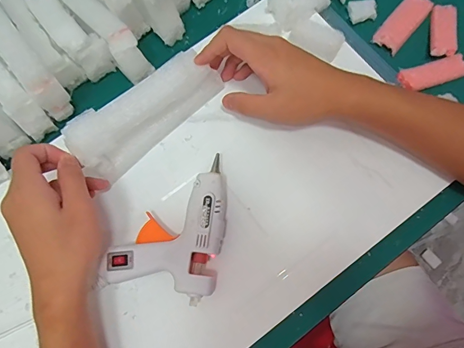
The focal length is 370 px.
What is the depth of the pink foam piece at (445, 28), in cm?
42.1
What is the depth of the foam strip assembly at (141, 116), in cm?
37.3
